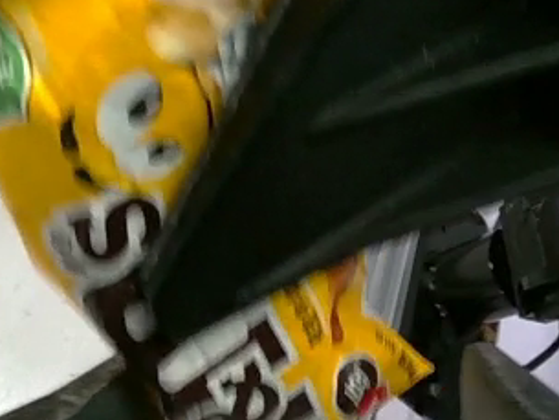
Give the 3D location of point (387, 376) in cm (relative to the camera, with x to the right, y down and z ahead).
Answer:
(1.9, 2.9, 12.2)

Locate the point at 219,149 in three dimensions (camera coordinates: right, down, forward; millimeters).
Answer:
(-8, -8, 95)

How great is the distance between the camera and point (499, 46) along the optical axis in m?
0.105

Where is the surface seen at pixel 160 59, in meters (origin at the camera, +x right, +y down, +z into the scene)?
(-0.015, -0.019, 0.095)

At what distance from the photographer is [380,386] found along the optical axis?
121 millimetres

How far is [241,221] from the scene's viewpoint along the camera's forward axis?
9.9 centimetres

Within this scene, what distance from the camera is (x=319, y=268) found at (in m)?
0.109

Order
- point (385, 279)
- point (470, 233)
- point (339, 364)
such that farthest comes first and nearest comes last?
point (470, 233) > point (385, 279) > point (339, 364)

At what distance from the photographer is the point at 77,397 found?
0.359 feet

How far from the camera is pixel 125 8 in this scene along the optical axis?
9.3 centimetres

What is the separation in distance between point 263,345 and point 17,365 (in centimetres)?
23.4

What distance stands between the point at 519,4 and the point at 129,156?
2.42 inches

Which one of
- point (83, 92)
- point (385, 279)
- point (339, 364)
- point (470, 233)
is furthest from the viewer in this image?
point (470, 233)

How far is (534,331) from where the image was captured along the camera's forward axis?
0.616m

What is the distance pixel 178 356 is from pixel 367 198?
3.7cm

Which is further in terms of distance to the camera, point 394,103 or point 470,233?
point 470,233

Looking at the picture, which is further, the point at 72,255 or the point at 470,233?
the point at 470,233

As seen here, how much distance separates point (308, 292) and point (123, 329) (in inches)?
1.15

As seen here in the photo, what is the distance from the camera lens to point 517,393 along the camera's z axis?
0.106m

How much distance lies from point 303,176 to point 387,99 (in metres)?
0.016

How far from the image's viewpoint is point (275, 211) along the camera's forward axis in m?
0.101
